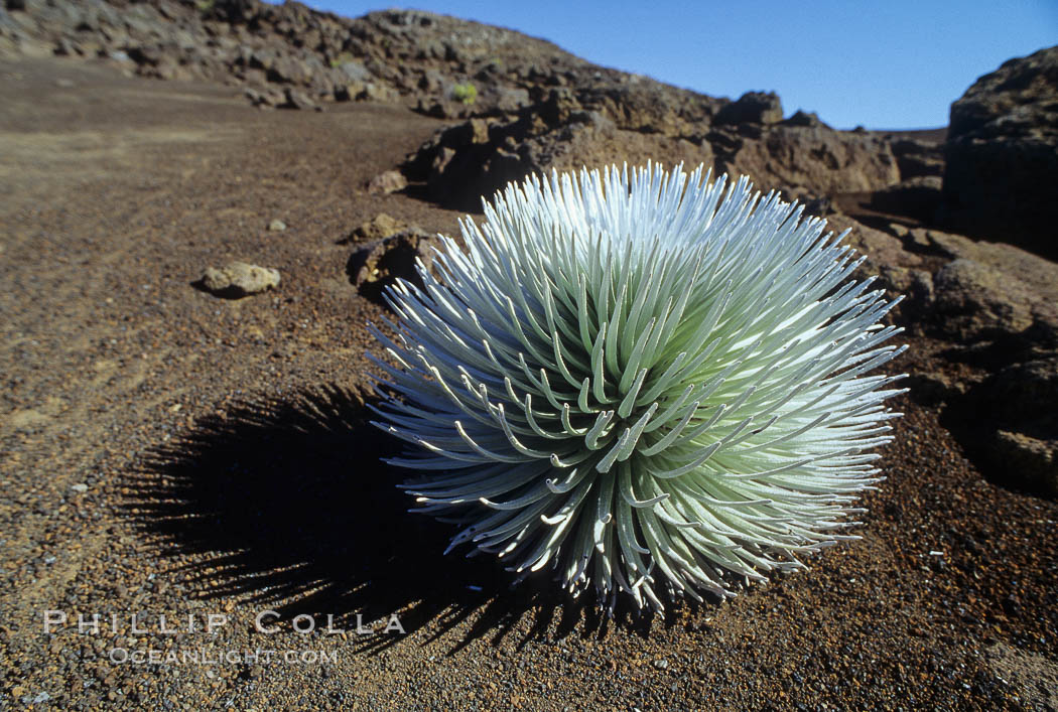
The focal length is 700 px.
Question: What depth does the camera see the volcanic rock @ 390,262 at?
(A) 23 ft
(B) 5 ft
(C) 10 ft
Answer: B

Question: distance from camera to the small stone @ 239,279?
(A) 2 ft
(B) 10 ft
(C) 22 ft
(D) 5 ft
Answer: D

